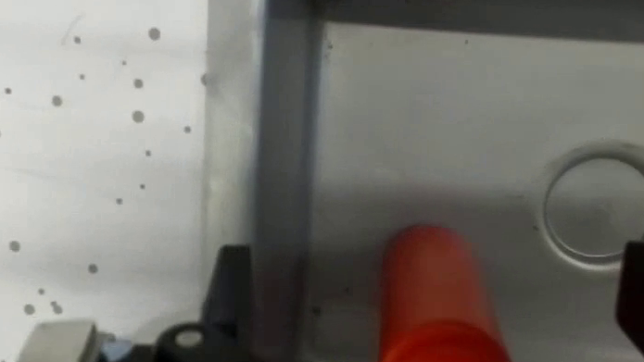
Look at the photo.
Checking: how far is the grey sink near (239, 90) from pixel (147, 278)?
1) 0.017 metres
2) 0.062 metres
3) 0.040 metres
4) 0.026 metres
2
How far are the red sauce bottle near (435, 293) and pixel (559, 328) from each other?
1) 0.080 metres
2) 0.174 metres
1
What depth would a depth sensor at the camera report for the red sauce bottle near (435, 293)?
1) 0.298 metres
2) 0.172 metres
2
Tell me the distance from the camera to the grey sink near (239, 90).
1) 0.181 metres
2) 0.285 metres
1
